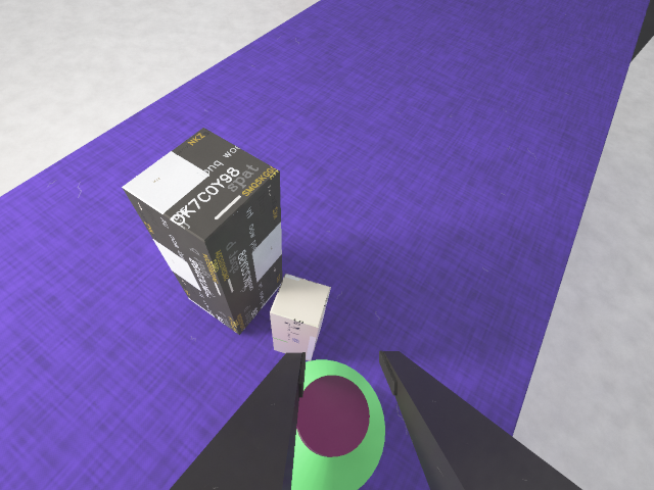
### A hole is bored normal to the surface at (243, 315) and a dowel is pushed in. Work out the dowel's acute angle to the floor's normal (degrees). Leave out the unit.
90

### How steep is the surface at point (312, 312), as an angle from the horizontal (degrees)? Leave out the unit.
0

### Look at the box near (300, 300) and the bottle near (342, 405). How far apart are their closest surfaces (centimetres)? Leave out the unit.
2.4

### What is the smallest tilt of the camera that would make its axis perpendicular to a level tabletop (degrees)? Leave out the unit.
32

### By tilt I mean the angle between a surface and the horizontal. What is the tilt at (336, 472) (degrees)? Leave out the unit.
57

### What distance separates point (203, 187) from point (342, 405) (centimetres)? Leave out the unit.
13.3

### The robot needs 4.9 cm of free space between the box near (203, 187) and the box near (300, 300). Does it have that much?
No

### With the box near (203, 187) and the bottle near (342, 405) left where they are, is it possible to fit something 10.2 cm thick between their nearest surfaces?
No

